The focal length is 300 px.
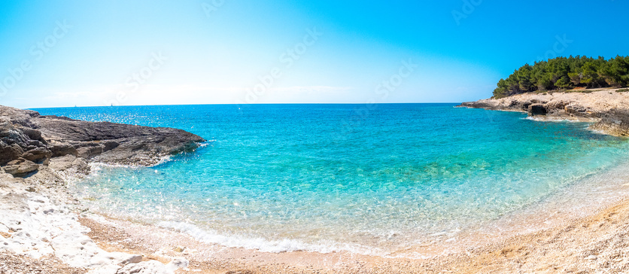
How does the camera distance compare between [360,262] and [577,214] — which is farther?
[577,214]

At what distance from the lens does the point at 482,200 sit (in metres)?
12.7

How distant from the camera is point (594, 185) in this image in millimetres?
13775

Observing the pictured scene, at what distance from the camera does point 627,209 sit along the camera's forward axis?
32.3ft

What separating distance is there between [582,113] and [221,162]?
54931mm

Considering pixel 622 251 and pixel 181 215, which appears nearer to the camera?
pixel 622 251

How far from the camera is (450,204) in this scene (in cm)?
1238

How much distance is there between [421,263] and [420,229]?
2.19 metres

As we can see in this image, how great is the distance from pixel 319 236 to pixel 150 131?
25072mm

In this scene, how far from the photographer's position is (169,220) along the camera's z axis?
11.5 m

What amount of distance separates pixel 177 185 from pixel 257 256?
358 inches

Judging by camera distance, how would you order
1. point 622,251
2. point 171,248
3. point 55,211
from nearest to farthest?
point 622,251 < point 171,248 < point 55,211

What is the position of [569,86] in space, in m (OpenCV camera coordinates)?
(67.07, -13.12, 77.57)

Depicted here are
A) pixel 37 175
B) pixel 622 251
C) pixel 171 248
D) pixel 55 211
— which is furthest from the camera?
pixel 37 175

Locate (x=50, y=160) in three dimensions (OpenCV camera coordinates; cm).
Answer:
(-1562, 140, 1831)

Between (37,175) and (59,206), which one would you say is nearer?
(59,206)

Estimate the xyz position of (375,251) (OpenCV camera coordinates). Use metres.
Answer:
(1.83, 3.43, 9.08)

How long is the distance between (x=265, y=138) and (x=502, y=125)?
34.8 m

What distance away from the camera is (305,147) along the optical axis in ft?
93.6

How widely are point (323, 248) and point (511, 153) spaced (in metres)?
19.7

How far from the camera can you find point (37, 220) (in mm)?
9709

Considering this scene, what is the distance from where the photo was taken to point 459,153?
2295 cm

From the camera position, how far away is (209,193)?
14697mm
